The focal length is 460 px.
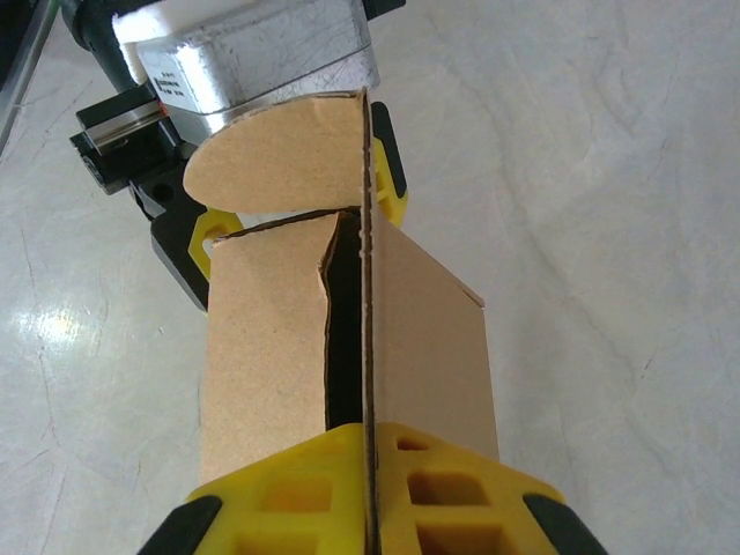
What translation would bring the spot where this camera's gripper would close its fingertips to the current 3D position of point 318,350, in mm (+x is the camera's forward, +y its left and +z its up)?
(13, 12, 18)

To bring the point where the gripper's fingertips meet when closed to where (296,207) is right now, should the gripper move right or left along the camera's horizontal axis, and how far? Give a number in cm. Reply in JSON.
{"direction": "left", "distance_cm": 1.8}

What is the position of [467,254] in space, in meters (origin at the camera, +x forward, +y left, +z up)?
(0.317, -0.072, 0.017)

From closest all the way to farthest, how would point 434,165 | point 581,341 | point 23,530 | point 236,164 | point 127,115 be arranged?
point 236,164
point 127,115
point 23,530
point 581,341
point 434,165

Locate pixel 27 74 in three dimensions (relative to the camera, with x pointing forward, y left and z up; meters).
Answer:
(0.326, 0.245, 0.148)

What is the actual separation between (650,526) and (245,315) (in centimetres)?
28.9

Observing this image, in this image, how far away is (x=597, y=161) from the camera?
358 millimetres

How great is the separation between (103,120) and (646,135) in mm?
399

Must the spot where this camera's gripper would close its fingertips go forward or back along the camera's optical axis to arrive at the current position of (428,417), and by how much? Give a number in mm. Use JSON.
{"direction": "forward", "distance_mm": 32}

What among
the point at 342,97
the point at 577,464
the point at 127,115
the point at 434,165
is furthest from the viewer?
the point at 434,165

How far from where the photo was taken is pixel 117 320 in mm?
275

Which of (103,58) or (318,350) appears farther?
(103,58)

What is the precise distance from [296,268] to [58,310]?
23.5 cm

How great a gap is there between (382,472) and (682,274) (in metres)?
0.351

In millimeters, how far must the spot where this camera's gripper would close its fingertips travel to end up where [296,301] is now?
39

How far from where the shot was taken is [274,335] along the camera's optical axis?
0.112m

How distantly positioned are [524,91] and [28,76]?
379 millimetres

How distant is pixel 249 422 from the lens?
0.366ft

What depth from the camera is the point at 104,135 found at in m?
0.133

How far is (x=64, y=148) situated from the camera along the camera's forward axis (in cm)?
31.0

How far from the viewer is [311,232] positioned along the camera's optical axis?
11.2 cm

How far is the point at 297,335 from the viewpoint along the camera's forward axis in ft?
0.357

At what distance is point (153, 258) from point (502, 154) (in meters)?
0.263

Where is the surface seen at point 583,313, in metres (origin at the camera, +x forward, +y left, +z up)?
(0.312, -0.151, -0.024)

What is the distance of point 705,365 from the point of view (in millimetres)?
309

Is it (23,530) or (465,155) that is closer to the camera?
(23,530)

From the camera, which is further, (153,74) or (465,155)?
(465,155)
